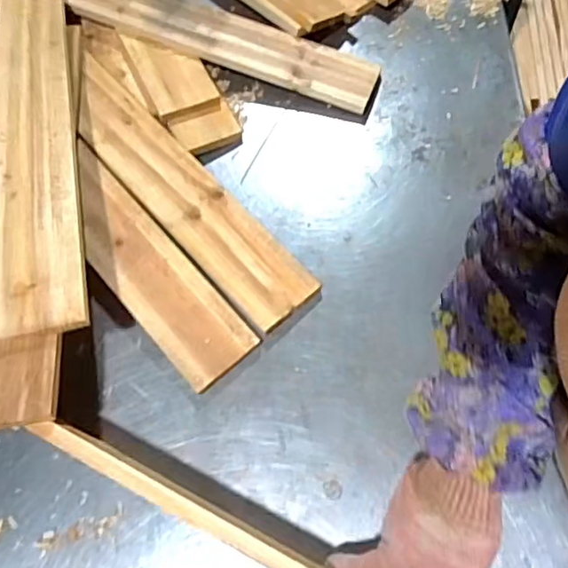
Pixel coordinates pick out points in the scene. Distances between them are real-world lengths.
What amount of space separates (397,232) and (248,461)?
0.952ft

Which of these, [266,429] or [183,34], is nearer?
[266,429]

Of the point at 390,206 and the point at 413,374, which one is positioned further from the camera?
the point at 390,206

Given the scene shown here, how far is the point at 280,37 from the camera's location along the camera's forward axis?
0.719m

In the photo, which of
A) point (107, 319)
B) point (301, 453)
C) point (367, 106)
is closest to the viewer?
point (301, 453)

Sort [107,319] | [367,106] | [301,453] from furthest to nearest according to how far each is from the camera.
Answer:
[367,106]
[107,319]
[301,453]

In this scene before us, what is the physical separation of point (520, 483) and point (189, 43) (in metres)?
0.616

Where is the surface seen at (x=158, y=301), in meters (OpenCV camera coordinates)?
(-0.129, 0.015, 0.604)

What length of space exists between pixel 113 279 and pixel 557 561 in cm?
49.7

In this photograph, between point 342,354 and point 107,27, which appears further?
point 107,27

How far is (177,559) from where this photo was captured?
1.776ft

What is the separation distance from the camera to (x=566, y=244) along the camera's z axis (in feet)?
1.155

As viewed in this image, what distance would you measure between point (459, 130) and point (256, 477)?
0.463m

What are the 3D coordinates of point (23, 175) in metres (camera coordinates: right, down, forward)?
(-0.266, -0.114, 0.589)

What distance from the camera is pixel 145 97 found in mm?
704

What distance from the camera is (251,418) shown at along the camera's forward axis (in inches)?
22.85

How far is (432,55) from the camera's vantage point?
28.70 inches

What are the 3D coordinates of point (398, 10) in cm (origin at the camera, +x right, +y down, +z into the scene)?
(16.5, -39.2, 76.5)

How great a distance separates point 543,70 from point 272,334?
0.674 meters

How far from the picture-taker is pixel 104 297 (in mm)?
625

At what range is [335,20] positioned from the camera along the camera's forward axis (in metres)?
0.726

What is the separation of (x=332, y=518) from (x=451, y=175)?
39.5 cm

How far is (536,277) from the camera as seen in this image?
0.369 m
